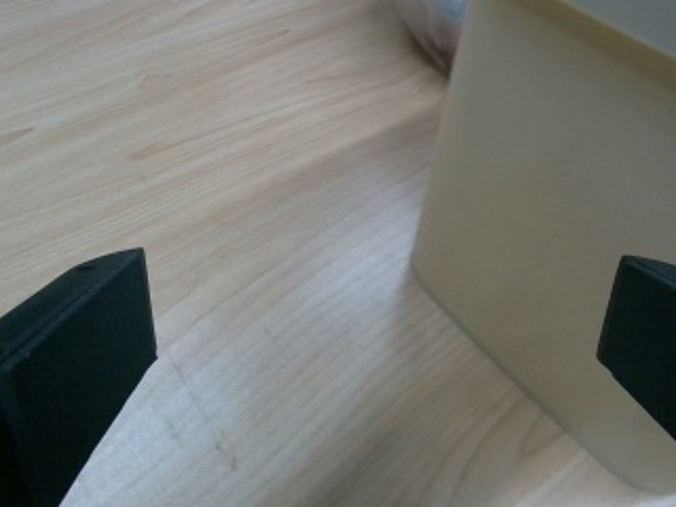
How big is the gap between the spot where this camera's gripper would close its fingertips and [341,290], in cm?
9.0

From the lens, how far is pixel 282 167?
242 mm

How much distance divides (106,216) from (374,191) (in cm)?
13.2

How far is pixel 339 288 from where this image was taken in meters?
0.202

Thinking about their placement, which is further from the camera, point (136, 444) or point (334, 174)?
point (334, 174)

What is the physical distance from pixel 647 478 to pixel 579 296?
76 millimetres

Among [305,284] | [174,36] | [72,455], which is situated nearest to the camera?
[72,455]

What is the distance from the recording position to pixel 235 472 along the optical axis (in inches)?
6.21

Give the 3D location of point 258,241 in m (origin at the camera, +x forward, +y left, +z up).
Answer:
(0.214, 0.037, 0.005)

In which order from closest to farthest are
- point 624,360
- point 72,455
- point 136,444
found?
point 72,455
point 624,360
point 136,444

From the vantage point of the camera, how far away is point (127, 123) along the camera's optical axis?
25.6 centimetres

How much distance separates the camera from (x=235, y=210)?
224 millimetres

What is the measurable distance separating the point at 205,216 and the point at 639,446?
19.4 centimetres

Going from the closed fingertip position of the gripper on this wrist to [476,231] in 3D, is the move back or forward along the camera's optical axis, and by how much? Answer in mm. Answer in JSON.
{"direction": "forward", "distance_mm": 50}

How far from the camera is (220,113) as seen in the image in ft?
0.868

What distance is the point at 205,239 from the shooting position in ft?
0.699

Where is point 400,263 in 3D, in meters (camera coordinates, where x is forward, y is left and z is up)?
(0.212, -0.029, -0.004)

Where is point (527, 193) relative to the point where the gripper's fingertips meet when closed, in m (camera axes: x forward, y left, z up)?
(0.018, -0.045, 0.024)

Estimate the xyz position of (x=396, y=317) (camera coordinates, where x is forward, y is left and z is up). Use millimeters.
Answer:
(195, -25, -27)

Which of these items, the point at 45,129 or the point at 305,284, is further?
the point at 45,129

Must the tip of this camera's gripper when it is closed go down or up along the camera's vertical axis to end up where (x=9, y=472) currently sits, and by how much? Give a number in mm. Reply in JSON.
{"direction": "down", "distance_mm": 20}

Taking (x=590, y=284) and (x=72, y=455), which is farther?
(x=590, y=284)

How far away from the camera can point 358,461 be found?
162 mm

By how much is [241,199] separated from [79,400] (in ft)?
0.563

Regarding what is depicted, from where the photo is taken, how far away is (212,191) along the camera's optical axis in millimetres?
230

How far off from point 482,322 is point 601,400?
0.048 metres

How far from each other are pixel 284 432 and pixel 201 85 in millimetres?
212
